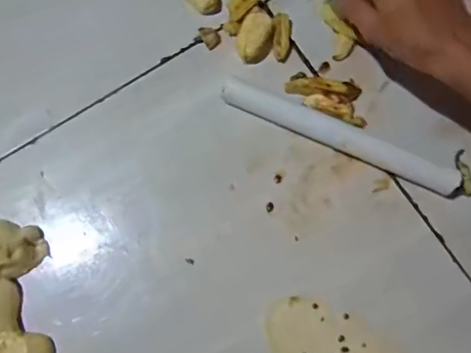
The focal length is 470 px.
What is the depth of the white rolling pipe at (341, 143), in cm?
44.1
